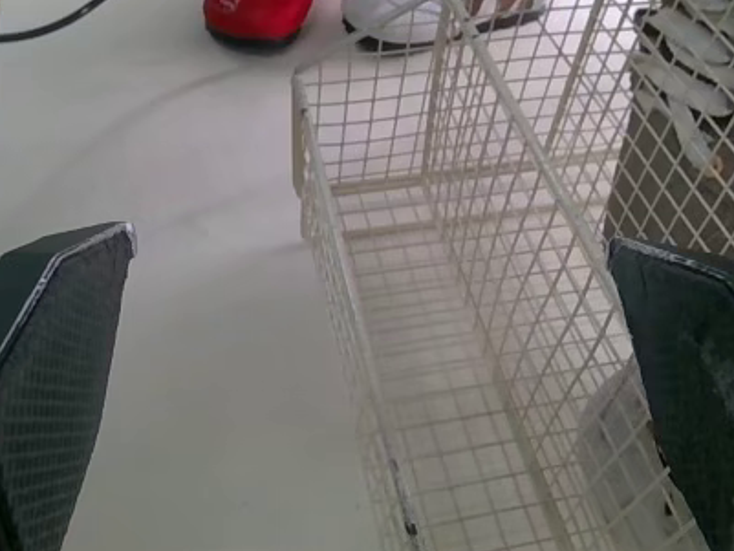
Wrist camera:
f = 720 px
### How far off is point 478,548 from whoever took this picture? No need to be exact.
12 in.

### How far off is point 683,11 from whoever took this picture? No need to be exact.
11 in.

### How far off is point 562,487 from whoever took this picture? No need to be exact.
13 in.

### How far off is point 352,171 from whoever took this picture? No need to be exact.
17 in.

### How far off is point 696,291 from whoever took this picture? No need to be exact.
3 in.

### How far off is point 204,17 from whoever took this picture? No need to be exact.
19 in.

